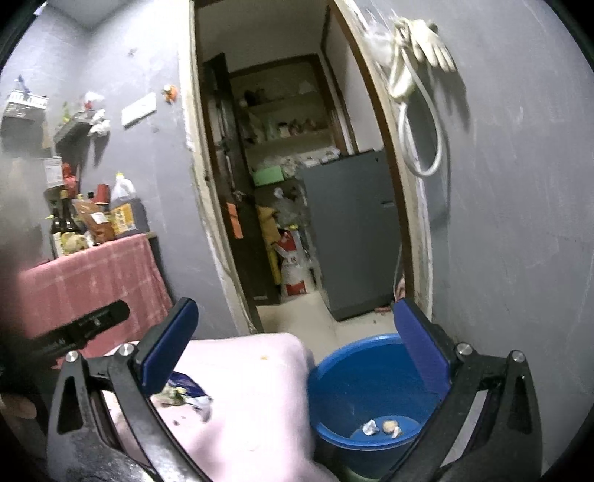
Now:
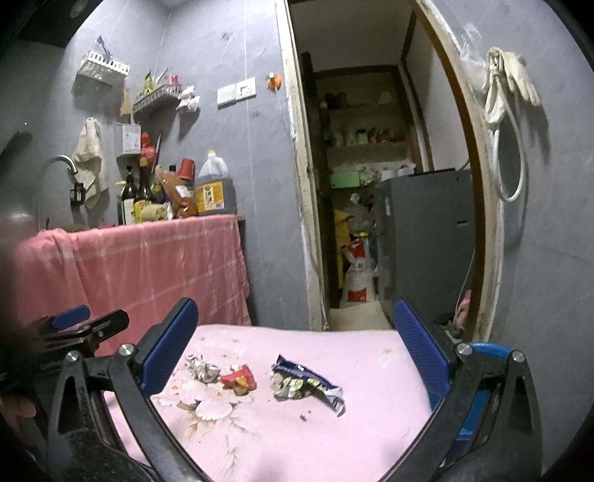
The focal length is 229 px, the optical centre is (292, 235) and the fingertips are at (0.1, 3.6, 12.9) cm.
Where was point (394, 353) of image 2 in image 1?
[271, 359]
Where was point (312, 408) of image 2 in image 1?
[185, 414]
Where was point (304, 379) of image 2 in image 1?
[175, 388]
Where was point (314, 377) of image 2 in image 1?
[184, 387]
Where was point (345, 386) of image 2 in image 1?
[217, 394]
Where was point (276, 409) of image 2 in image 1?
[163, 414]
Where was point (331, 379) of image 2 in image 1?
[206, 387]
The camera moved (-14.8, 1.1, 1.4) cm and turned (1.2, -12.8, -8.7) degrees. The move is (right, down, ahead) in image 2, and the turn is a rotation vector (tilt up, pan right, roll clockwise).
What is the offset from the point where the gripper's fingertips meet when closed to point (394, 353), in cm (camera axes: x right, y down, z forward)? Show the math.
In image 1: (271, 359)
Lens distortion: too large to triangulate
Depth by eye ≈ 29.4 cm
Right of the camera ≈ 15.7 cm
Down from the camera ≈ 18.2 cm
Offset = (right, down, depth) - fingertips = (15.7, 18.2, 29.4) - (0.1, 3.6, 12.9) = (15.6, 14.6, 16.5) cm
Between the fingers? no
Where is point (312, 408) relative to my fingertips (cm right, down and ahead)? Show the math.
In image 1: (185, 414)
Lens distortion: too large to triangulate
Depth by eye ≈ 21.6 cm
Right of the camera ≈ 2.3 cm
Down from the camera ≈ 20.8 cm
Offset = (right, down, depth) - fingertips = (2.3, 20.8, 21.6) - (0.1, 3.6, 12.9) = (2.2, 17.2, 8.7) cm
Between the fingers? no
